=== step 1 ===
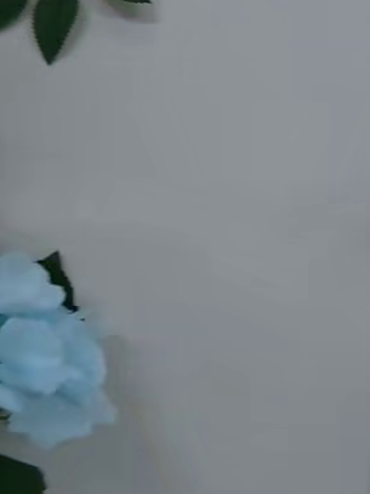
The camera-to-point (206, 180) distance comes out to 325 mm.
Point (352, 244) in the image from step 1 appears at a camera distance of 319 mm.
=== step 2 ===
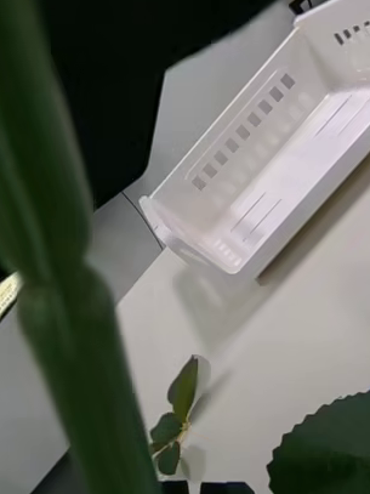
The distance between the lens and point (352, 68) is 664 mm.
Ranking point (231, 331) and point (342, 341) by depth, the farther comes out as point (231, 331).
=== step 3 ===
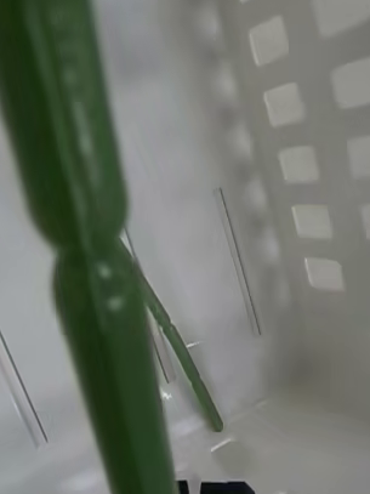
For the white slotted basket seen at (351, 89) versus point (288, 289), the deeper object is point (288, 289).
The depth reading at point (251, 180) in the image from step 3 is 219 mm.
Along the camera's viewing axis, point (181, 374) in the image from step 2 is 513 mm out.
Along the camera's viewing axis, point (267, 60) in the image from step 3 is 194 mm out.
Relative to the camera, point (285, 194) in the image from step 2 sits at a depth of 617 mm.
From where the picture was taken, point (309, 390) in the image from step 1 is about 300 mm away.
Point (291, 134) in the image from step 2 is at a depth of 735 mm.
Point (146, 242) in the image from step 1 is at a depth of 315 mm.
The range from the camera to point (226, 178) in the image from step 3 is 215 mm.
